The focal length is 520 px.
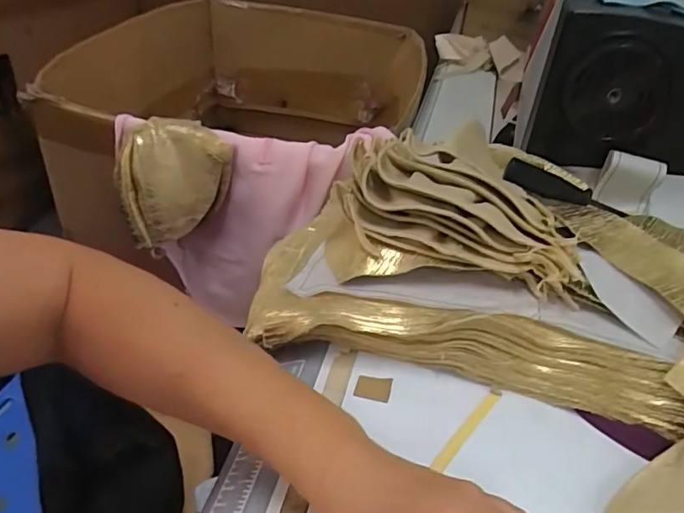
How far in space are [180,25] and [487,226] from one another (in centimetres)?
96.4

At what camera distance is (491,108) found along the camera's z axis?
0.970m

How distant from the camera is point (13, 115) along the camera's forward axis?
1347mm

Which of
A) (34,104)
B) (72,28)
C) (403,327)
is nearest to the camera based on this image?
(403,327)

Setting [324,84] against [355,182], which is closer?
[355,182]

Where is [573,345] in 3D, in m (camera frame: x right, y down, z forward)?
(0.166, 0.064, 0.362)

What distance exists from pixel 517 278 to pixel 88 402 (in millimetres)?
450

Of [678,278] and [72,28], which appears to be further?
[72,28]

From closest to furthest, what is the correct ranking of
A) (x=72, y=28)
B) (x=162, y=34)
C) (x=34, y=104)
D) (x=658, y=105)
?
(x=658, y=105) → (x=34, y=104) → (x=162, y=34) → (x=72, y=28)

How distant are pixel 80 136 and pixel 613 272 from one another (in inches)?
25.17

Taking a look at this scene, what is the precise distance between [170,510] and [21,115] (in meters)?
1.174

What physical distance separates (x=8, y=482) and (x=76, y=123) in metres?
0.428

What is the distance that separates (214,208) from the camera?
2.200ft

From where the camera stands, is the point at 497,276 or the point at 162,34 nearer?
the point at 497,276

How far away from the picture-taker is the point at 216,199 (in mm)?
664

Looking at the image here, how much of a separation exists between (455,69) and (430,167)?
24.64 inches

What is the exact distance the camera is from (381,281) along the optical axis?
0.400m

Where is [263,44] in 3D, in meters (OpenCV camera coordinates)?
(-0.171, -0.471, 1.177)

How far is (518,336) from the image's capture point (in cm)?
36.5

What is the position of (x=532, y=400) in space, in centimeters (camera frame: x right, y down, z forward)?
(13.9, 10.5, 37.0)

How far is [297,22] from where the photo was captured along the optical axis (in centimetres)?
116.6

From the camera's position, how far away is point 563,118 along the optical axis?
1.670ft

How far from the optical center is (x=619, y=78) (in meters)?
0.458
